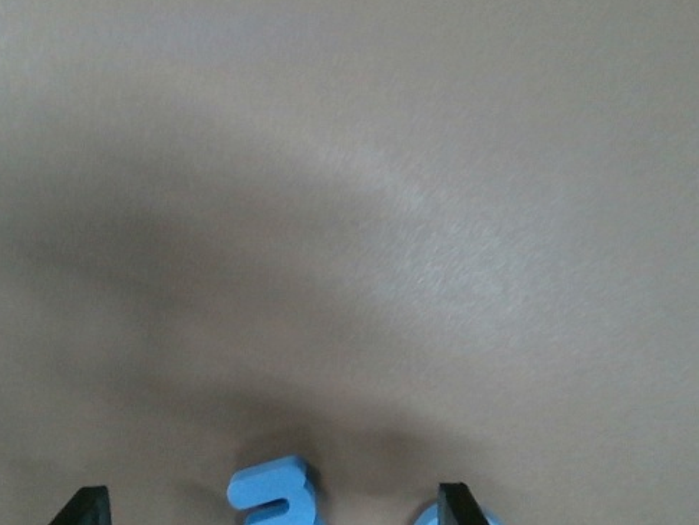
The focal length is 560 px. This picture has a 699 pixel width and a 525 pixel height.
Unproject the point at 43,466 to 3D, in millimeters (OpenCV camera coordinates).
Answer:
(-92, 62, 159)

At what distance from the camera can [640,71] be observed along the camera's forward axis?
6.54 inches

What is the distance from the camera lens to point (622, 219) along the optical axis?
16.9cm

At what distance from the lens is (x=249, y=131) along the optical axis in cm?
15.9

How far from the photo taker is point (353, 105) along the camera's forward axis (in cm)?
16.1

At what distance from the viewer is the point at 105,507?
0.14 metres

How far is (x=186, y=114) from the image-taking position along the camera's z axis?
15.7 cm

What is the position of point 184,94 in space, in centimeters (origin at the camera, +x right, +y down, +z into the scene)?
(-4.6, -4.7, 15.6)

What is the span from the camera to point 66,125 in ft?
0.50

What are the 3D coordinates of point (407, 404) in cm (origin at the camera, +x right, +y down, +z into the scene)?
(1.7, 4.3, 16.8)

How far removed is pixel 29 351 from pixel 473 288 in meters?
0.13

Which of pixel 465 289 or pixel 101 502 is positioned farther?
pixel 465 289

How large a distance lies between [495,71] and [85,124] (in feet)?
0.39

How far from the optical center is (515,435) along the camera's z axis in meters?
0.17

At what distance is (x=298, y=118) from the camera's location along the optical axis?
160mm

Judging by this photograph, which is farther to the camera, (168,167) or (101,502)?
(168,167)

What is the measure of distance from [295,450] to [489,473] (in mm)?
61

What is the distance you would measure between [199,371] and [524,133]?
0.12m

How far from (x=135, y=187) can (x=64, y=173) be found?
2.1 centimetres

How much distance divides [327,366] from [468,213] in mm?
61

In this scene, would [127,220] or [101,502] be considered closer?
[101,502]
